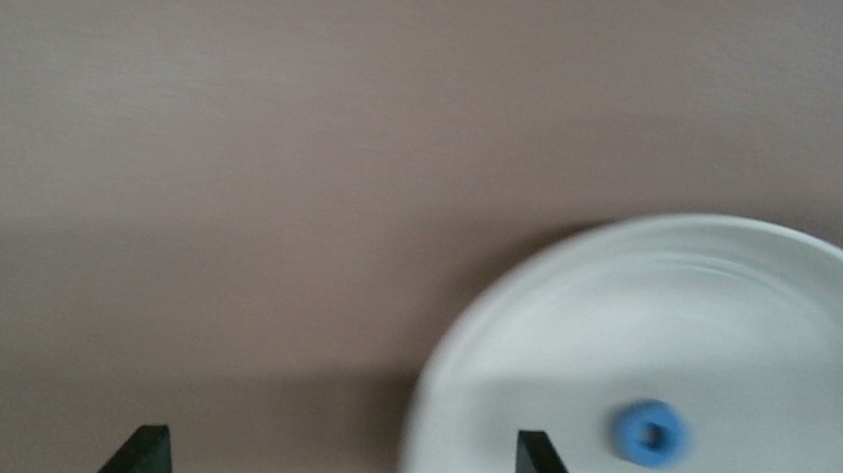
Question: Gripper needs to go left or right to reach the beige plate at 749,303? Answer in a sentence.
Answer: The answer is right.

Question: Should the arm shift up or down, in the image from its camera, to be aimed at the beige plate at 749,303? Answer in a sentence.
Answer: Shift up.

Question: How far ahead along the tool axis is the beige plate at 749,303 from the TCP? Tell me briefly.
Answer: 2.1 in from the fingertips.

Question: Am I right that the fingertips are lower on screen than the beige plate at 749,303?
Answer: Yes.

